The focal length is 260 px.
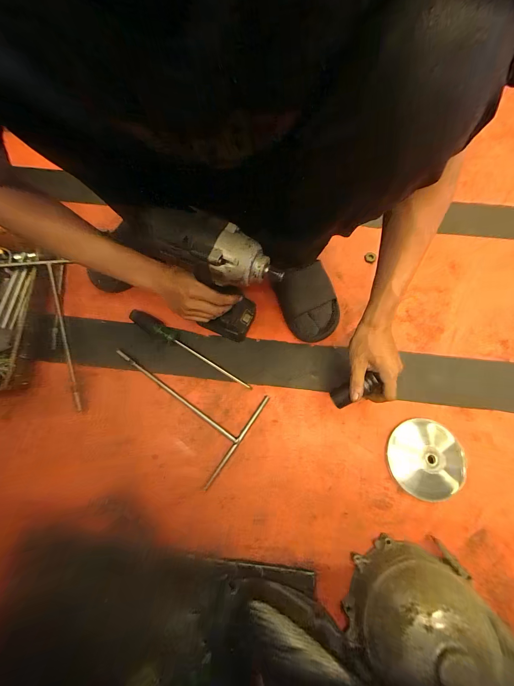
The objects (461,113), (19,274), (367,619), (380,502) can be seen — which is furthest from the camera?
(19,274)

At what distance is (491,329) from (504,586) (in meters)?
0.446

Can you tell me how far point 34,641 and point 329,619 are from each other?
45.0 centimetres

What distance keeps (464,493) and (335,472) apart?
0.718 ft

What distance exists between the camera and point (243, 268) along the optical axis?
1.001ft

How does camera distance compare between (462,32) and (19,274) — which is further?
(19,274)

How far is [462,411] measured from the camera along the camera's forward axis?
491mm

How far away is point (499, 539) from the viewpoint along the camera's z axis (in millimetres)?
428

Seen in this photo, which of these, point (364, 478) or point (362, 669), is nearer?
point (362, 669)

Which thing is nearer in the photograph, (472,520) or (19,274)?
(472,520)

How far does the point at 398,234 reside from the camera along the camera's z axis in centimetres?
35.3

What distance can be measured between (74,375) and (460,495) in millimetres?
729

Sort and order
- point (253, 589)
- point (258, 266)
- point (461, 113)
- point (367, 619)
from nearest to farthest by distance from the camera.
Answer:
point (461, 113) → point (258, 266) → point (367, 619) → point (253, 589)

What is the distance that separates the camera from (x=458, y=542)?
1.403ft

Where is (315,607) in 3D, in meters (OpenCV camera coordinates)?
(0.088, 0.397, 0.388)

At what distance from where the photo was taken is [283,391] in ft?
1.671

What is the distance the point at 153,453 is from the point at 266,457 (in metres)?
0.210

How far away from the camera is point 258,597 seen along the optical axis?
398mm

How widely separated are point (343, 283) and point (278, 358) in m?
0.224

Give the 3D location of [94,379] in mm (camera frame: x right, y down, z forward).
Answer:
(-323, 73, 515)

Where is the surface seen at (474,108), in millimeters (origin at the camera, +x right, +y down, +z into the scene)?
(135, -145, 160)

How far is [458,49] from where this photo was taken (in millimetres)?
139

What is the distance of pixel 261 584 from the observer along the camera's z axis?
0.409 metres
